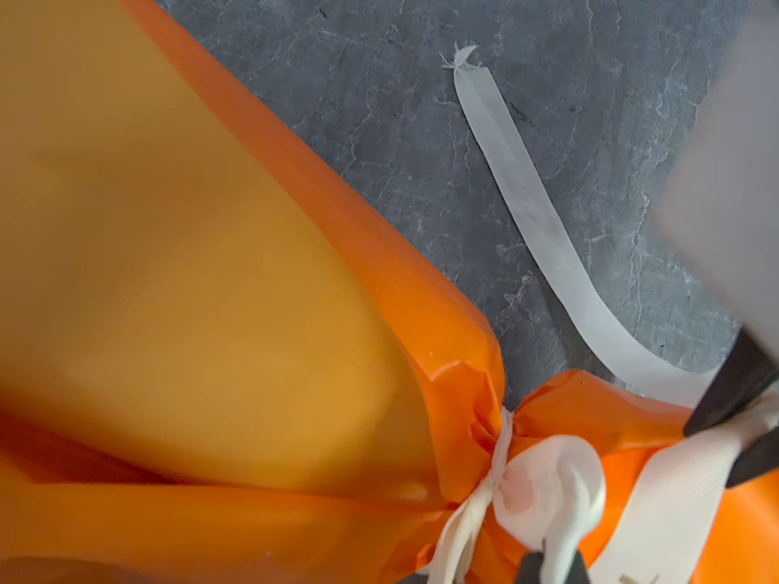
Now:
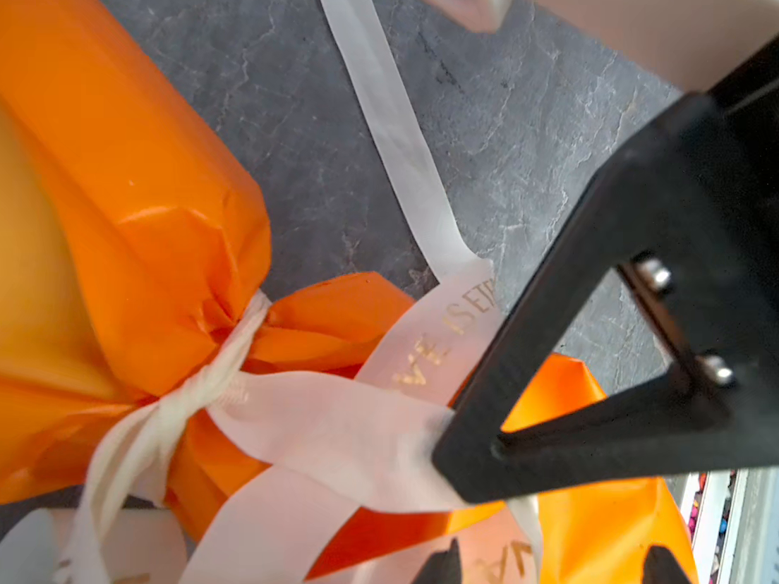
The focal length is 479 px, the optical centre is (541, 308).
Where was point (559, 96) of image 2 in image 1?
[628, 106]
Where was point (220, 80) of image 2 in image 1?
[335, 164]
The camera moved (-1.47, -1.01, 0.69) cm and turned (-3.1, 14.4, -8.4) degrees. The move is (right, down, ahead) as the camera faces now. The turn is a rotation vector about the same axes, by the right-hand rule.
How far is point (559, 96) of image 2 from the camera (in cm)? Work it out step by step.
Match in image 1: (628, 106)
Lens distortion: small, but non-square pixels can throw off triangulation
Estimated depth ≈ 30.3 cm
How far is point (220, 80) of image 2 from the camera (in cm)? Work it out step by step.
Match in image 1: (335, 164)
Lens distortion: small, but non-square pixels can throw off triangulation
Estimated depth ≈ 18.9 cm
